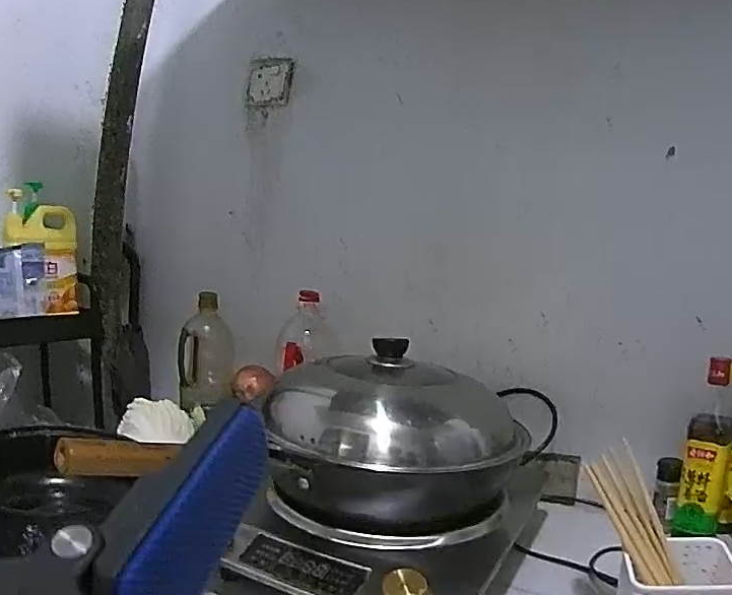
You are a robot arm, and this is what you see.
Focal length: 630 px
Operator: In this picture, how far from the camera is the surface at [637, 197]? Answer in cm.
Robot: around 82.0 cm
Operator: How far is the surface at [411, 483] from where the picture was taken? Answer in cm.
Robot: around 56.9 cm
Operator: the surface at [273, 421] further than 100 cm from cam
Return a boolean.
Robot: false
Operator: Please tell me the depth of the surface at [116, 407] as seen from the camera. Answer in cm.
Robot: around 115.0 cm
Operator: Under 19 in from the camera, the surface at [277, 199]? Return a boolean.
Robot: false
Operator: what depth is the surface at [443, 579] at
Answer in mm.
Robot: around 535 mm
